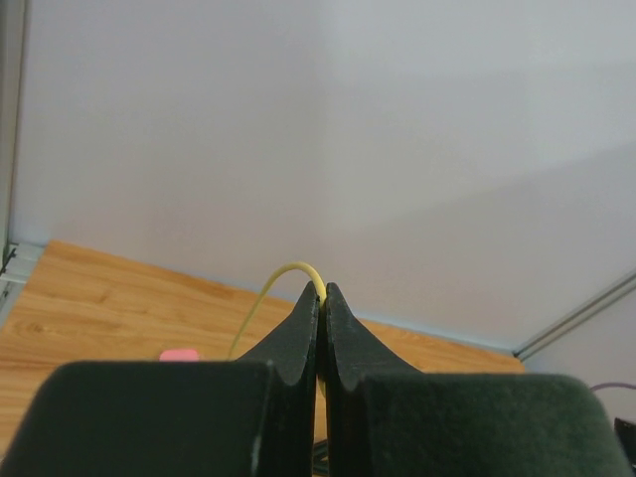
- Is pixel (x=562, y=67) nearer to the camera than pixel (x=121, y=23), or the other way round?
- pixel (x=121, y=23)
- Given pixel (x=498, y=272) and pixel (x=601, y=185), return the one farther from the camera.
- pixel (x=498, y=272)
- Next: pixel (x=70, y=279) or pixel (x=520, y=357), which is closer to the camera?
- pixel (x=70, y=279)
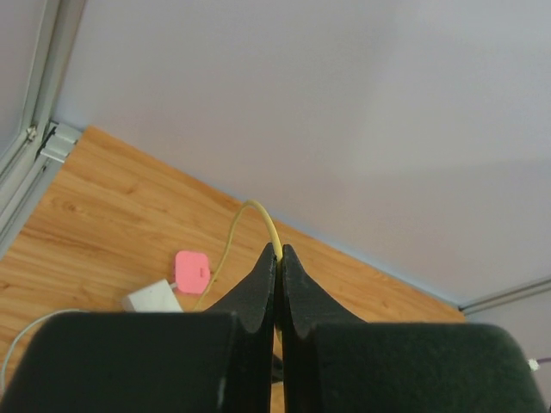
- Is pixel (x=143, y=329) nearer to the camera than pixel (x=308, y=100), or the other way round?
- pixel (x=143, y=329)
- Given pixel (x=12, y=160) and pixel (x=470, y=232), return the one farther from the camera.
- pixel (x=470, y=232)
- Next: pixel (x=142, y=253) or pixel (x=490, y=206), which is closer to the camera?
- pixel (x=142, y=253)
